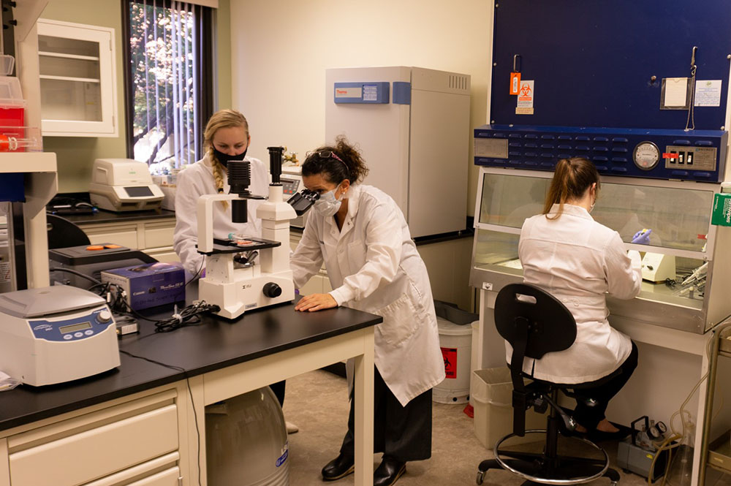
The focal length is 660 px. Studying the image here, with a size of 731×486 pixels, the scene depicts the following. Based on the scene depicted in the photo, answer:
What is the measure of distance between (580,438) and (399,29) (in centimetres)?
258

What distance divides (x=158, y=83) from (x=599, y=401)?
3.70m

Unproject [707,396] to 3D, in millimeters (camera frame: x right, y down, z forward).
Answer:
(1229, 552, 2383)

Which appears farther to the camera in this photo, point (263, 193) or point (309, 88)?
point (309, 88)

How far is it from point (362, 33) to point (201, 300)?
2.75m

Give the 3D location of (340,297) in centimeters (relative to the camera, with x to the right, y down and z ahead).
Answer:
(-8, 18, 221)

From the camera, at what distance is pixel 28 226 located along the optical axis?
1827 mm

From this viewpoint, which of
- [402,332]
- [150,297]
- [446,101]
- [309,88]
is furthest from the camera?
[309,88]

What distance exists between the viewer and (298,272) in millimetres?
2617

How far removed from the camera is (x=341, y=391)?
3561mm

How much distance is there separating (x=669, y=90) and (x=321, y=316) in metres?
1.59

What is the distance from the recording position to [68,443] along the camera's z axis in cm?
143

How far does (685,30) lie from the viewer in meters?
2.47

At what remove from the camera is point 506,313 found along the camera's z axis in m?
2.46

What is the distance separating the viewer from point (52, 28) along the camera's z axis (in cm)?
397

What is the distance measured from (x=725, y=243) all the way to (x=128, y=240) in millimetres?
3237

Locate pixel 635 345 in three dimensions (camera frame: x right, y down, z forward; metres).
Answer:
(1.10, 0.42, 2.70)

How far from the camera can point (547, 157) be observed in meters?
2.80

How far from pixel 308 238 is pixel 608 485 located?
5.07 feet

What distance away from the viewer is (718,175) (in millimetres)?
2365

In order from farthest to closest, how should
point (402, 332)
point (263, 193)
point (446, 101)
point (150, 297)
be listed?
point (446, 101), point (263, 193), point (402, 332), point (150, 297)

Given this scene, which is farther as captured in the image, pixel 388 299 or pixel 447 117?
pixel 447 117

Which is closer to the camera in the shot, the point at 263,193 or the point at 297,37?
the point at 263,193
